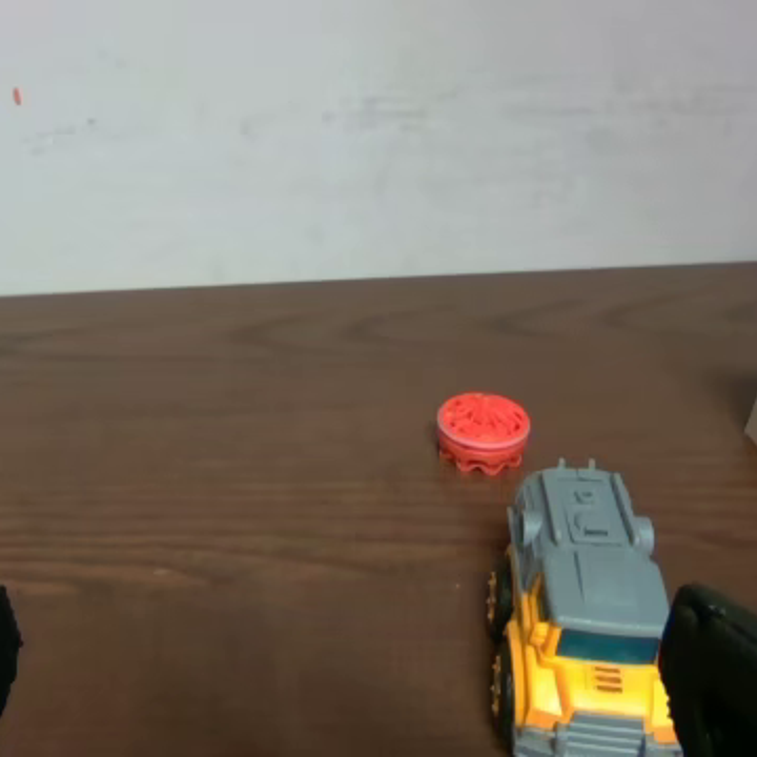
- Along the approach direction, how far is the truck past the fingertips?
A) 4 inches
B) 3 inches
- A) 4 inches
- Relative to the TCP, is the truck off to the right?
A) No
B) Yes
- B) Yes
